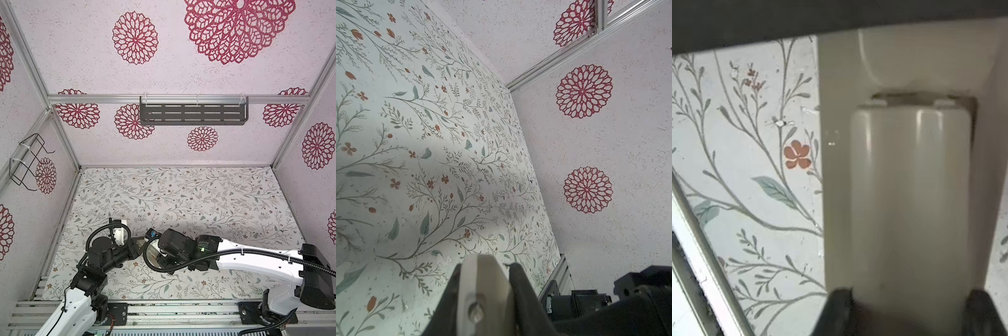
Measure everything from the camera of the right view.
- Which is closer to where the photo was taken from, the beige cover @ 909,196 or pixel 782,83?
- the beige cover @ 909,196
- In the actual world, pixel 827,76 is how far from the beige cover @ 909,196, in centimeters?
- 2.7 cm
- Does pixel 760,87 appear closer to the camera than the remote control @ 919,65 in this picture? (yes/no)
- no
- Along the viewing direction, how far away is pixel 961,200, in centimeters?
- 8.0 cm
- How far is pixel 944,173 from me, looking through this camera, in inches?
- 3.1 in
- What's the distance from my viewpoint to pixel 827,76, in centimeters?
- 8.6 cm
